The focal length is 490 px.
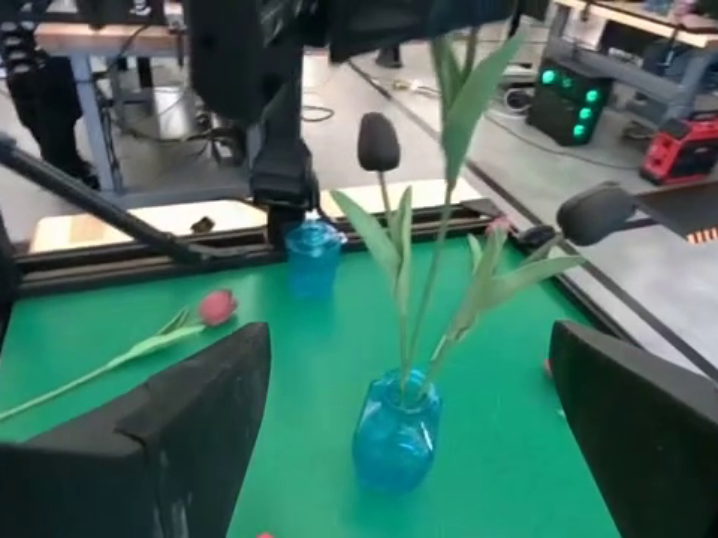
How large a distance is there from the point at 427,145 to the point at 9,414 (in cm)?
293.4

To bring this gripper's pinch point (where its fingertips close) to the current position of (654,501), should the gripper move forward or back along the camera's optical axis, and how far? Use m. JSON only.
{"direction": "back", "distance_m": 0.034}

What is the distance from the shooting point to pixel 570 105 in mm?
3275

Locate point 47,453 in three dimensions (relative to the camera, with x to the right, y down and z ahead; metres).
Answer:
(-0.027, 0.016, 0.042)

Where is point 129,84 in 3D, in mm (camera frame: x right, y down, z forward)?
(-1367, -1102, 2899)

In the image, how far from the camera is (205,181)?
7.668ft

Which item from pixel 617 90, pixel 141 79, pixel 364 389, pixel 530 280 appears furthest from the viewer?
pixel 617 90

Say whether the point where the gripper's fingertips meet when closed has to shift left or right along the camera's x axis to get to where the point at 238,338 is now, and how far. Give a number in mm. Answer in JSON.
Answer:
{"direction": "left", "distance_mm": 35}

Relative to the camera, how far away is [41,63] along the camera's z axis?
1.694 meters

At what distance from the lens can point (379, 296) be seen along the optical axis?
2.224ft

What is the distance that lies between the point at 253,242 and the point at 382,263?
405 mm

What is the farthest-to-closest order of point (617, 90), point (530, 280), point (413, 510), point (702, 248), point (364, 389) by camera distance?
1. point (617, 90)
2. point (702, 248)
3. point (364, 389)
4. point (413, 510)
5. point (530, 280)

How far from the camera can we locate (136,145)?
2570 mm

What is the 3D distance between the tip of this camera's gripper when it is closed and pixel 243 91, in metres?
0.112

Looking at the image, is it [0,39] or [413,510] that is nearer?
[413,510]

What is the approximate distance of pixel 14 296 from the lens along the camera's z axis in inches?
23.79

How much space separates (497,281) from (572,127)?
340.3 centimetres

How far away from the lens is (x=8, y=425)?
0.476 metres

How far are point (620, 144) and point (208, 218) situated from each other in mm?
3535

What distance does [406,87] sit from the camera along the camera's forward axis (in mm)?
3998

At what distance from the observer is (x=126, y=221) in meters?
0.604

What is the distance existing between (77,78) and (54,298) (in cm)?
136.5

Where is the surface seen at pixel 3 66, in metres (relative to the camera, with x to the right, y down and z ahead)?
(-1.189, -0.679, 1.627)

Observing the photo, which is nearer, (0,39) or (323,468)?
(323,468)

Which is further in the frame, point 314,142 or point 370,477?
point 314,142

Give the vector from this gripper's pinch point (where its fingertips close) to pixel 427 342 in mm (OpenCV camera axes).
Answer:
(75, 75, 505)

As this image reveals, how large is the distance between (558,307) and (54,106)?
1936mm
